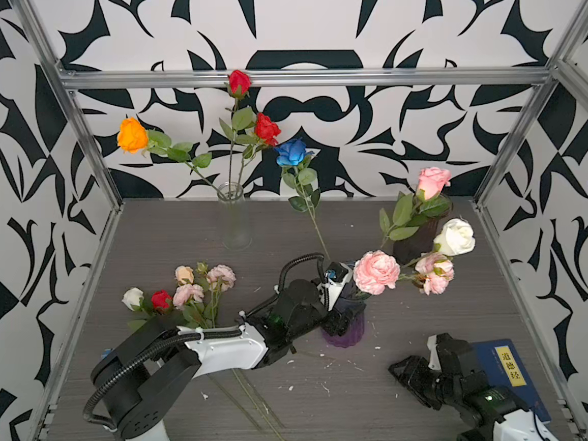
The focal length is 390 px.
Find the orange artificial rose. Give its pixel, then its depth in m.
(135, 136), 0.774 m
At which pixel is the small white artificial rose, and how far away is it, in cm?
(134, 298), 96.7 cm
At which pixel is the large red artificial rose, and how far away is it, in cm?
(267, 131), 93.8 cm
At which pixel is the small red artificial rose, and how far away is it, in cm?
(239, 82), 90.5 cm
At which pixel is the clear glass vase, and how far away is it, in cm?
(236, 227), 111.2 cm
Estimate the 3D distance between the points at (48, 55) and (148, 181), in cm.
43.0
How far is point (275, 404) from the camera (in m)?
0.846
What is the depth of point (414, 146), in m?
1.148
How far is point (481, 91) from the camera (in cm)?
100.7
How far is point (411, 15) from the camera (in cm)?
87.0
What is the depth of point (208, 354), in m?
0.529
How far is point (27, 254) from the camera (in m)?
0.872
